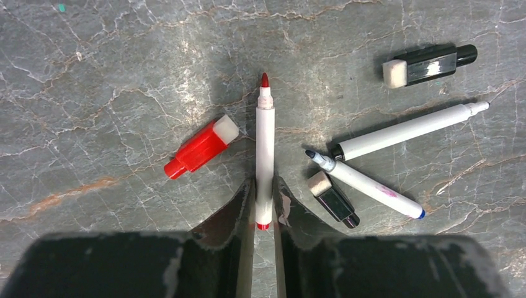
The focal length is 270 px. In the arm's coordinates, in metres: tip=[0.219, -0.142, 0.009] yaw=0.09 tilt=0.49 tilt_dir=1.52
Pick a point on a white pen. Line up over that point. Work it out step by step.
White pen: at (337, 169)
Going straight down, the gripper lands at: (263, 183)
Gap right in the picture ≈ 0.039 m
Gap up in the picture ≈ 0.011 m
Picture right, in the arm's axes = (cos(yaw), sin(yaw)) = (cos(0.09), sin(0.09)) = (0.996, 0.090)
Picture up, in the arm's axes = (-sin(yaw), cos(yaw)) = (-0.090, 0.996)
Move = gap right * picture right + gap up * picture up = 0.039 * (0.996, 0.090) + 0.011 * (-0.090, 0.996) = (0.038, 0.014) m
Target = tip + move = (0.219, -0.142) + (0.038, 0.014) = (0.257, -0.128) m
Length of the move = sqrt(0.038^2 + 0.014^2) = 0.040 m
Lined up to begin with (within 0.02 m)? 0.040 >= 0.02, so no
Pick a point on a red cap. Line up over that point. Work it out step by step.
Red cap: at (263, 226)
Going straight down, the gripper lands at: (263, 183)
Gap right in the picture ≈ 0.000 m
Gap up in the picture ≈ -0.026 m
Picture right, in the arm's axes = (cos(yaw), sin(yaw)) = (cos(0.09), sin(0.09)) = (0.996, 0.090)
Picture up, in the arm's axes = (-sin(yaw), cos(yaw)) = (-0.090, 0.996)
Move = gap right * picture right + gap up * picture up = 0.000 * (0.996, 0.090) + (-0.026) * (-0.090, 0.996) = (0.002, -0.026) m
Target = tip + move = (0.219, -0.142) + (0.002, -0.026) = (0.221, -0.168) m
Length of the move = sqrt(0.002^2 + (-0.026)^2) = 0.026 m
Lined up to begin with (within 0.02 m)? 0.026 >= 0.02, so no
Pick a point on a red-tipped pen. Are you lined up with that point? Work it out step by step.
Red-tipped pen: at (265, 84)
Going straight down, the gripper lands at: (263, 183)
Gap right in the picture ≈ 0.001 m
Gap up in the picture ≈ 0.055 m
Picture right, in the arm's axes = (cos(yaw), sin(yaw)) = (cos(0.09), sin(0.09)) = (0.996, 0.090)
Picture up, in the arm's axes = (-sin(yaw), cos(yaw)) = (-0.090, 0.996)
Move = gap right * picture right + gap up * picture up = 0.001 * (0.996, 0.090) + 0.055 * (-0.090, 0.996) = (-0.004, 0.055) m
Target = tip + move = (0.219, -0.142) + (-0.004, 0.055) = (0.215, -0.087) m
Length of the move = sqrt((-0.004)^2 + 0.055^2) = 0.055 m
Lined up (within 0.02 m)? 0.055 >= 0.02, so no
